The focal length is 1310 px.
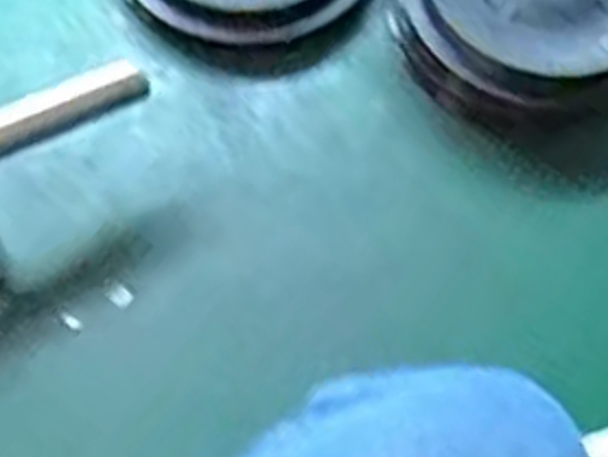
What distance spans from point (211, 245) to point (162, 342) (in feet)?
0.149

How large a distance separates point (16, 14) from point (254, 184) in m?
0.127

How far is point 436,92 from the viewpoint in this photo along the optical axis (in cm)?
57.6

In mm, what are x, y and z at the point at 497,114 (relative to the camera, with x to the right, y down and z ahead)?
(85, -50, 575)

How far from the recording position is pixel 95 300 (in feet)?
1.748

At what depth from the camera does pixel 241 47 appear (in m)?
0.575

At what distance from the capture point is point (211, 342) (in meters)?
0.538

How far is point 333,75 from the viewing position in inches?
22.58

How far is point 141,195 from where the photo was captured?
549 millimetres

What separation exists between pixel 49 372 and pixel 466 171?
0.644 feet

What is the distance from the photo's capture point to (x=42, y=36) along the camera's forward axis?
56.7 cm

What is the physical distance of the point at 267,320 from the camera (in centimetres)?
54.6

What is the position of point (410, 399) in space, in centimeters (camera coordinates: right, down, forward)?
(3.2, 5.1, 39.3)

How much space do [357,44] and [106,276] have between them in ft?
0.491

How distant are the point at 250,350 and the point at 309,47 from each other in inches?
5.37

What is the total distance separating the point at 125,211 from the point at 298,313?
0.274 ft

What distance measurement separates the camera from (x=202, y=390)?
53.4cm

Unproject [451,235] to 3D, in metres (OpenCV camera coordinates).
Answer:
(0.064, 0.003, 0.564)
